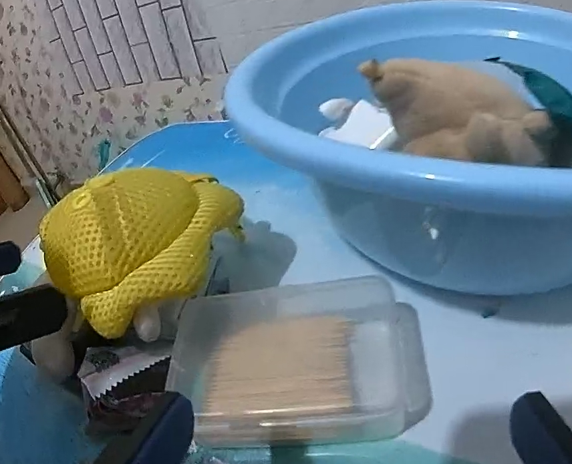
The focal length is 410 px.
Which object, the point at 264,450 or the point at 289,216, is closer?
the point at 264,450

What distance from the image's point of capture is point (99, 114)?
1197mm

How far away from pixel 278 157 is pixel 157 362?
10.0 centimetres

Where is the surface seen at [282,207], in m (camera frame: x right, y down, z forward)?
(-0.003, -0.016, 0.265)

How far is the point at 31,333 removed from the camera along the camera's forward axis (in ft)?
0.431

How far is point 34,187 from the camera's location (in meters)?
1.813

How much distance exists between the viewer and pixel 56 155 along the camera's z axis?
1.510 m

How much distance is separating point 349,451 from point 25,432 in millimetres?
187

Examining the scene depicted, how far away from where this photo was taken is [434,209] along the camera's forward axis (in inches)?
4.99

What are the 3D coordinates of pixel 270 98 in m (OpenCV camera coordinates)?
(-0.009, -0.068, 0.202)

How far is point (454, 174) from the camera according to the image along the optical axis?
93mm

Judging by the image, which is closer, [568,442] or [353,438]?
[568,442]

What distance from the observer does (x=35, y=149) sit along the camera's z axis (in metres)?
1.560

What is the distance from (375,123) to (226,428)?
0.141 meters

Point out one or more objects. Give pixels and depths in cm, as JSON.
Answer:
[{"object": "table", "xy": [491, 362], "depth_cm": 14.9}, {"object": "blue basin", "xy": [491, 241], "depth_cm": 12.8}]

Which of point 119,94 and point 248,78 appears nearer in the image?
point 248,78

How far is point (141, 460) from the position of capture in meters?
0.078

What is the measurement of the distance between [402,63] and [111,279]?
132 millimetres
